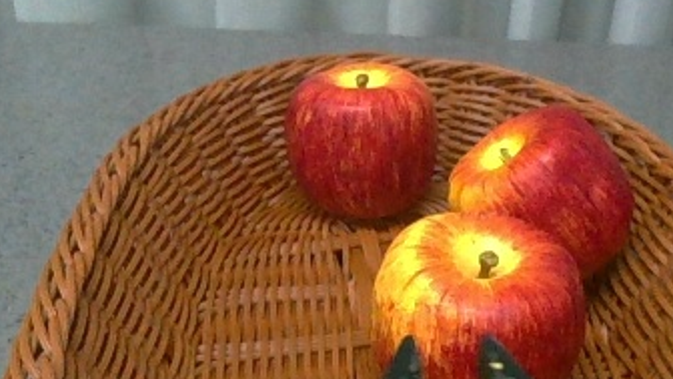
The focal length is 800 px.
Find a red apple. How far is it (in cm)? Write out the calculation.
Position in the image: (461, 277)
Edges: (373, 312), (583, 312)
Size in pixels = 583 − 373 = 210 px
Real size ≈ 6.6 cm
Distance from the camera = focal length × real size ÷ size in pixels = 800 × 6.6 ÷ 210 = 25.1 cm
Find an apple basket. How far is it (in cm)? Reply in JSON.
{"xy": [193, 341], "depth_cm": 30.9}
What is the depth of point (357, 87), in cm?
35.7
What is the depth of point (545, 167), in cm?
29.3
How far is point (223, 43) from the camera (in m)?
0.633
